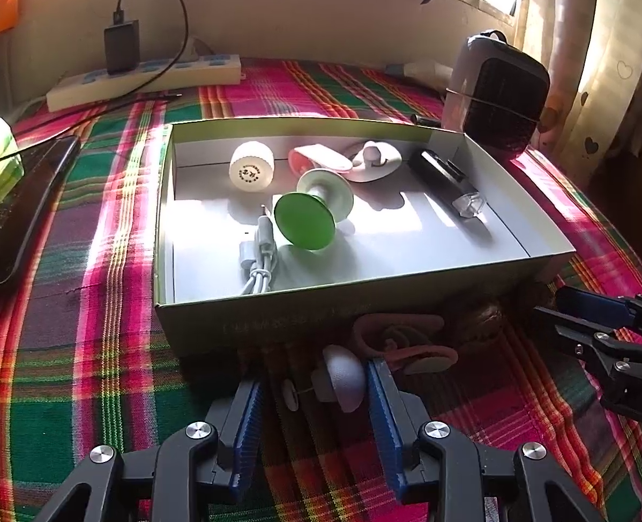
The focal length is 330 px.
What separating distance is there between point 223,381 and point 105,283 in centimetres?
8.0

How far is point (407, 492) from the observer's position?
0.061 meters

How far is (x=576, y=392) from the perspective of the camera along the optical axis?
141 mm

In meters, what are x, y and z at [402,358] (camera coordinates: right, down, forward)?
(0.033, 0.039, 0.127)

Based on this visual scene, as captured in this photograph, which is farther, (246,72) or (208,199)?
(246,72)

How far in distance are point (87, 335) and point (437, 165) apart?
9.80 inches

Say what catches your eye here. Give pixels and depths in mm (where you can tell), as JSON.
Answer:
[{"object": "black charger", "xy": [122, 47], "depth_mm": 283}, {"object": "coiled white cable", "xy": [260, 262]}, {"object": "white roll", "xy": [251, 169], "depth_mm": 189}, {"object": "small white suction hook", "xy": [341, 380], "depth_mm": 106}, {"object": "shallow box", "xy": [504, 267], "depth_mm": 148}, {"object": "dark phone", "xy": [14, 219]}]

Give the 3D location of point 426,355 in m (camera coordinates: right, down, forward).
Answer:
(0.044, 0.039, 0.129)

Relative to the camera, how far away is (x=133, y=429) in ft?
0.325

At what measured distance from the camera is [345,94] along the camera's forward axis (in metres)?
0.384

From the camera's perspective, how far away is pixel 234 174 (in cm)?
19.1

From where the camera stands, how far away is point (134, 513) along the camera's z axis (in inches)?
2.16

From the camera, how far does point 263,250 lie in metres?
0.156

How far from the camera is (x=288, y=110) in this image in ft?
0.991

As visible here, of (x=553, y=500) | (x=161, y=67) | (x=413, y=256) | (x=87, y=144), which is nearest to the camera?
(x=553, y=500)

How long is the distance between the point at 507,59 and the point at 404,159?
0.168 metres

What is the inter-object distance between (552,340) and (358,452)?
11.4cm

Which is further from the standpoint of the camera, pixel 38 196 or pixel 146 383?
pixel 38 196
